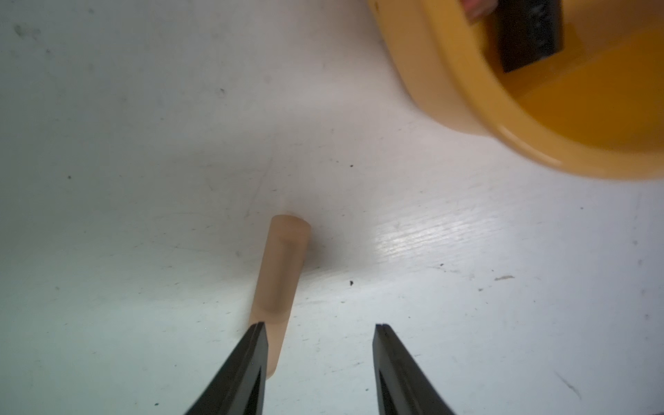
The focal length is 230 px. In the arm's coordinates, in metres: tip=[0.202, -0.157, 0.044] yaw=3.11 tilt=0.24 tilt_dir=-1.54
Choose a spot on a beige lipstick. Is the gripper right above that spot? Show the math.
Beige lipstick: pixel (282, 274)
Spot straight below the gripper: (328, 284)
Gap right in the image: about -0.024 m
Gap up in the image: about 0.010 m
Image right, in the arm's axes = (cos(yaw), sin(yaw)) = (cos(3.11), sin(3.11)) = (-1.000, 0.032)
Image up, in the arm's axes = (-sin(yaw), cos(yaw)) = (-0.032, -1.000)
Move = gap right * image right + gap up * image up = -0.024 * (-1.000, 0.032) + 0.010 * (-0.032, -1.000) = (0.024, -0.011) m
Target = tip + move = (0.202, -0.157) + (0.024, -0.011) = (0.226, -0.168) m
Length of the move = sqrt(0.024^2 + (-0.011)^2) = 0.026 m
Lined up (within 0.02 m)? 0.026 >= 0.02, so no
